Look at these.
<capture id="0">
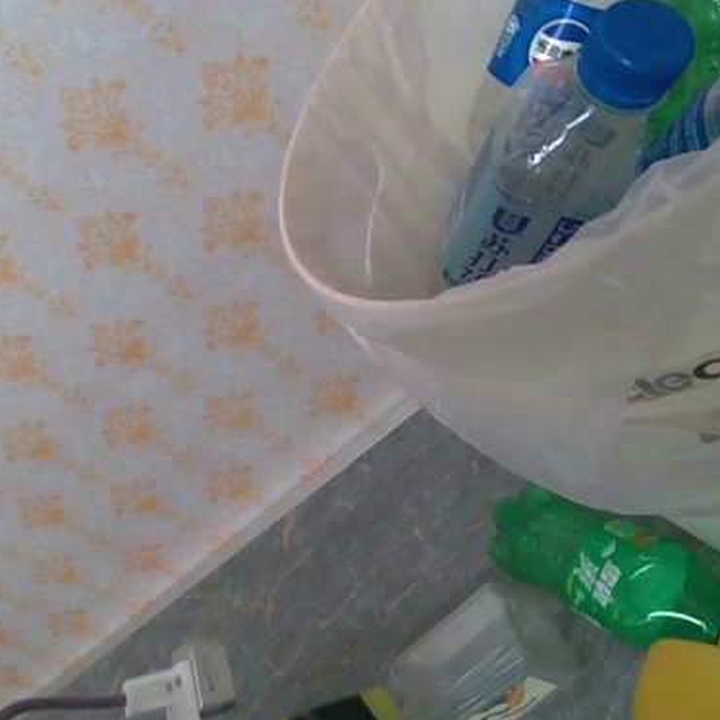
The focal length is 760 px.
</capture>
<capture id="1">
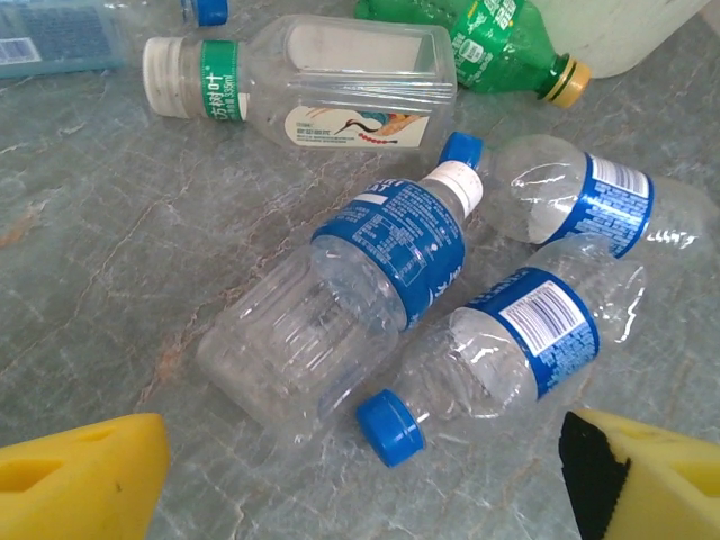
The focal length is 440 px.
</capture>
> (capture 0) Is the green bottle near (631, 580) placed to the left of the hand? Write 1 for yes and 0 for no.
0
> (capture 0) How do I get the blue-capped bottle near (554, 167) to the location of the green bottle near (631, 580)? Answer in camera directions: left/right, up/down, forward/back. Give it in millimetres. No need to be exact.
right: 82 mm / down: 180 mm / forward: 106 mm
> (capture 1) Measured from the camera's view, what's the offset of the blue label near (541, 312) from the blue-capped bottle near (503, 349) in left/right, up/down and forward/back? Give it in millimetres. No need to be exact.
right: 20 mm / up: 15 mm / forward: 9 mm
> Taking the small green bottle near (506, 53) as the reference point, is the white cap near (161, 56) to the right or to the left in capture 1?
left
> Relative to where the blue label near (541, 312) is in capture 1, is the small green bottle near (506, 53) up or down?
up
